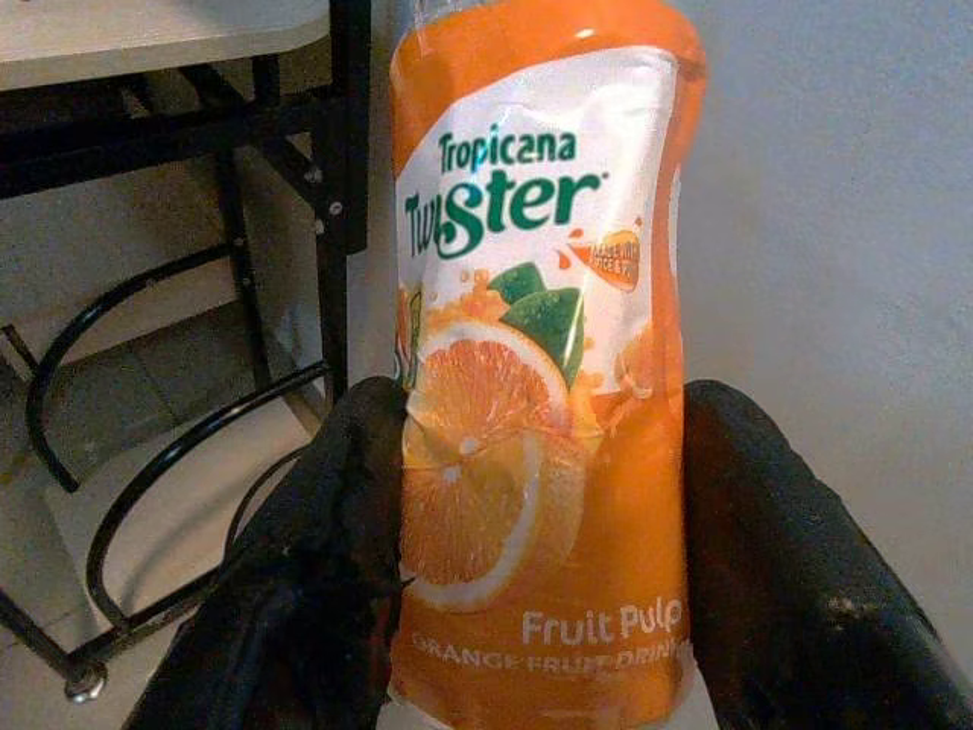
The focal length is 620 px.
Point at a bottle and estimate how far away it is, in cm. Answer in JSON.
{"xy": [545, 114], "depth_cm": 7.7}
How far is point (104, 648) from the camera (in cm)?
69.0
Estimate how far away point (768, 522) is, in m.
0.07
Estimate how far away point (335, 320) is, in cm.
58.2
